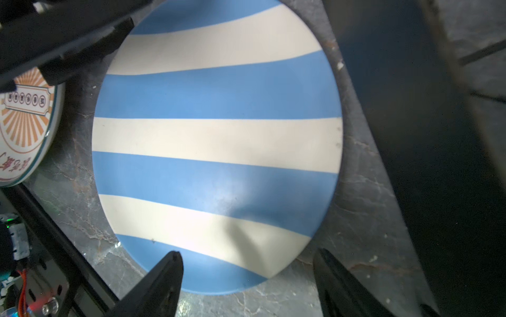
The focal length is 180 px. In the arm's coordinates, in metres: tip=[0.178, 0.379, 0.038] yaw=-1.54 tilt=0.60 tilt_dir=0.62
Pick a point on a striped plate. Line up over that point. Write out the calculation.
Striped plate: at (216, 137)
Where the gripper would land: (257, 242)
Gap right in the picture ≈ -0.032 m
Gap up in the picture ≈ 0.065 m
Picture right, in the arm's axes = (cos(yaw), sin(yaw)) = (cos(-1.54), sin(-1.54)) = (0.031, -1.000)
Picture up, in the arm's axes = (-sin(yaw), cos(yaw)) = (1.000, 0.031)
Move = gap right × picture right + gap up × picture up = -0.032 × (0.031, -1.000) + 0.065 × (1.000, 0.031) = (0.064, 0.034) m
Goal = tip + move = (0.178, 0.379) + (0.064, 0.034) = (0.242, 0.413) m
Length of the move = √(0.064² + 0.034²) = 0.072 m
Lined up to begin with (within 0.02 m)? 0.072 ≥ 0.02, so no
